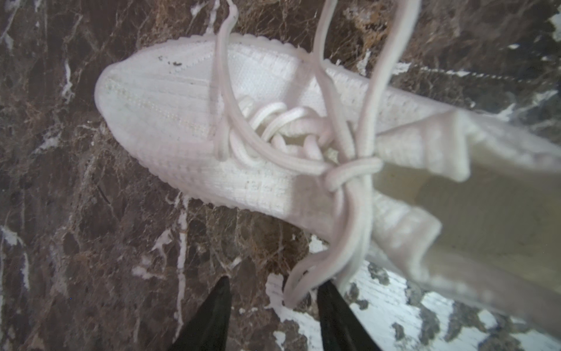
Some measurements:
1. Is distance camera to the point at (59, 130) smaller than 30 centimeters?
Yes.
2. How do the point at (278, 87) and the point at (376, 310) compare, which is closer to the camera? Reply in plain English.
That would be the point at (278, 87).
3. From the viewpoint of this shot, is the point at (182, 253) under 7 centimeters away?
No.
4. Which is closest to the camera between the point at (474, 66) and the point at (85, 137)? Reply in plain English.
The point at (474, 66) sits closer.
